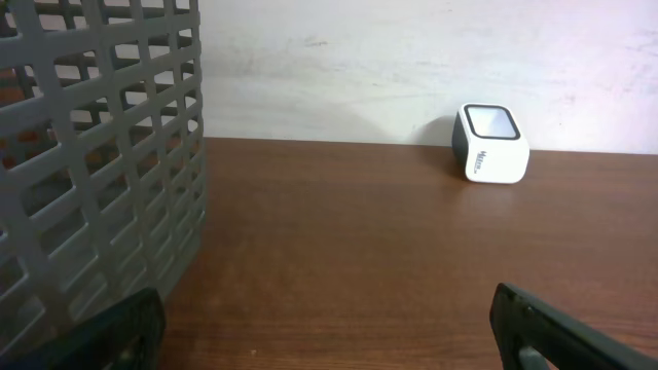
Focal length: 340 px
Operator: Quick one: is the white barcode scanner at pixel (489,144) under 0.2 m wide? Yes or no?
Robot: Yes
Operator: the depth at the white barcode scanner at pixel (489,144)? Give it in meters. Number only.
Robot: 0.485
